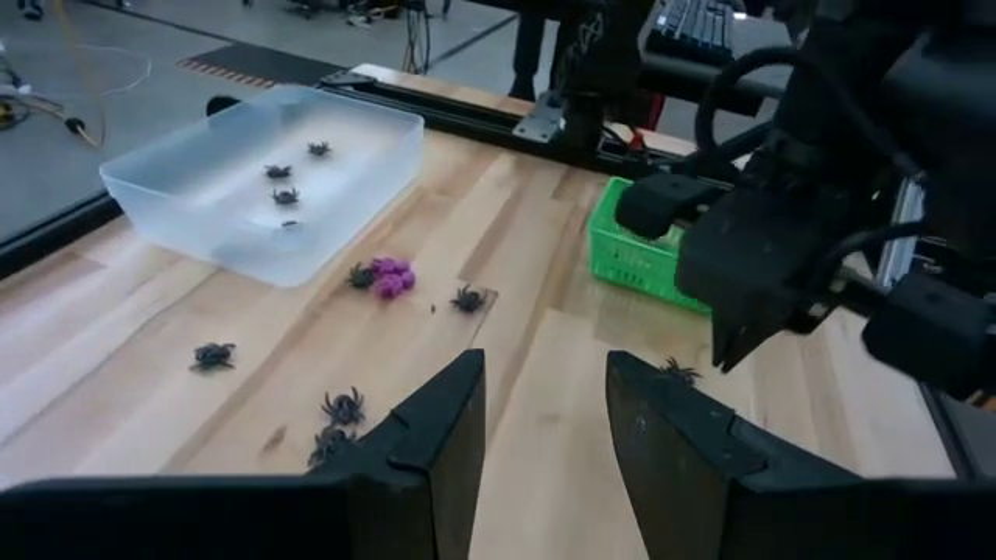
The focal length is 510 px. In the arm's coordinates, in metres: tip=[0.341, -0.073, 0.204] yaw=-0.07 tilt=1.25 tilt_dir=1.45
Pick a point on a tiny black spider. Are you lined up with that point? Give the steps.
Tiny black spider: at (344, 409)
Going straight down, the gripper lands: below the image
Offset right in the image ~ -0.083 m
Offset up in the image ~ 0.137 m
Image right, in the arm's axes = (cos(yaw), sin(yaw)) = (cos(-0.07), sin(-0.07)) = (0.998, -0.070)
Image up, in the arm's axes = (-sin(yaw), cos(yaw)) = (0.070, 0.998)
Move = offset right * image right + offset up * image up = -0.083 * (0.998, -0.070) + 0.137 * (0.070, 0.998) = (-0.073, 0.143) m
Target = tip + move = (0.341, -0.073) + (-0.073, 0.143) = (0.268, 0.070) m
Length of the move = sqrt((-0.073)**2 + 0.143**2) = 0.161 m
Lined up (within 0.02 m)? 0.161 >= 0.02, so no
